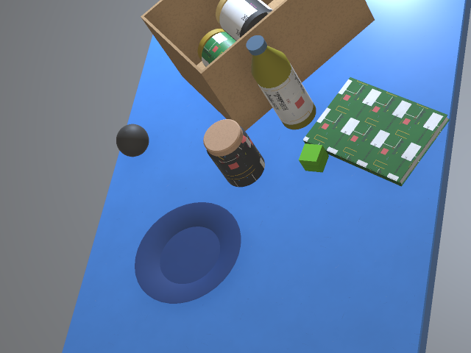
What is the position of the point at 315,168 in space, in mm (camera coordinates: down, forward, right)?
(-12, 2111, 128)

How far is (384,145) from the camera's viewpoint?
2.077 m

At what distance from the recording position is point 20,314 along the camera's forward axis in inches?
129.02

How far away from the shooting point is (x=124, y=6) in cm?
376.2

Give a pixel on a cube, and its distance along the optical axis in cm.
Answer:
(313,157), 209.6 cm

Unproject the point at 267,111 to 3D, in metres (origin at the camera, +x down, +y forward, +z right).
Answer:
(-0.110, 2.231, 0.054)

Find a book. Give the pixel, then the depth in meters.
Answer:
[377, 130], 2.099 meters

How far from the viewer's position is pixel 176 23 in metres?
2.278

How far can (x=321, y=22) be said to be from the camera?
7.168 ft

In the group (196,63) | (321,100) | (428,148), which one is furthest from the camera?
(196,63)

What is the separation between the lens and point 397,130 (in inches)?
82.01

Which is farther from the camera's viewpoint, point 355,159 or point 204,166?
point 204,166

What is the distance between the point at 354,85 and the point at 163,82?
0.382 metres

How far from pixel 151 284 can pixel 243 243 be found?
16.2 cm

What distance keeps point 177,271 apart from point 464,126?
1.161 metres

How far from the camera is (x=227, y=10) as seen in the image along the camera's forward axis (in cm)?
223.5

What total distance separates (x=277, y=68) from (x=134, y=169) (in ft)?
1.156

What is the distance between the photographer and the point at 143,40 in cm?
365.5

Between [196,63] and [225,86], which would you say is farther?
[196,63]
